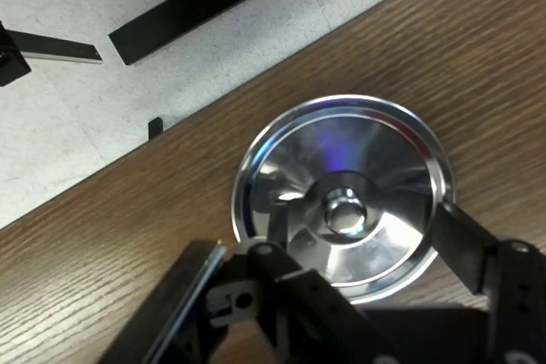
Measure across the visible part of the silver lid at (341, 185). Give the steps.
Real size ≈ 8.7 cm
Edges: (255, 140), (425, 229)
Size in pixels = √((425 - 255)² + (229 - 140)²) = 192 px
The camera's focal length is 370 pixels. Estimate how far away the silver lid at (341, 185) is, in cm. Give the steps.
Distance from the camera = focal length × real size / size in pixels = 370 × 8.7 / 192 = 16.8 cm
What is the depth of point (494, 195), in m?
0.18
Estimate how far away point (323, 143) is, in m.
0.16
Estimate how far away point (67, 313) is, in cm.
18.8
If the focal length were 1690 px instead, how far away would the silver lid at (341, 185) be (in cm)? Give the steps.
Distance from the camera = focal length × real size / size in pixels = 1690 × 8.7 / 192 = 76.6 cm
